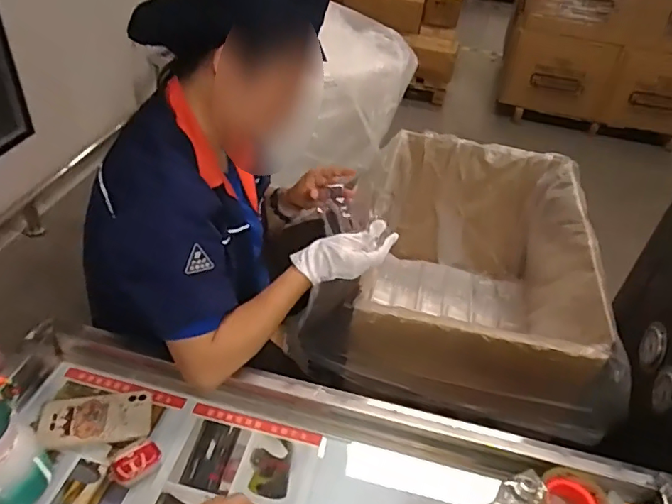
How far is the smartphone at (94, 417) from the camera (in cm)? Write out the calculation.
Edges: (37, 427), (151, 414)
True size parallel to the image plane ~ 16.9 cm
Apparent size = sqrt((151 - 37)**2 + (427 - 414)**2) = 115 px
Focal length ~ 530 px
Distance = focal length * true size / apparent size = 530 * 16.9 / 115 = 77.9 cm
